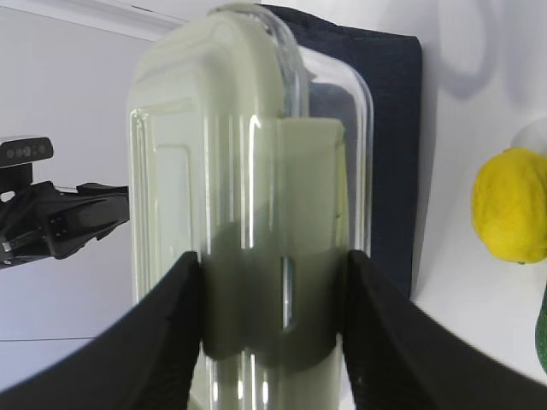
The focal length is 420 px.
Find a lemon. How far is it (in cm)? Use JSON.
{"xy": [512, 206], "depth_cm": 23.7}
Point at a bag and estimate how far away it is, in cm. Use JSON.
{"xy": [393, 128], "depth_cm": 32.8}
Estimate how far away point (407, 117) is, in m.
0.337
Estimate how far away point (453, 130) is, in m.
0.334
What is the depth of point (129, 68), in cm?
100.7
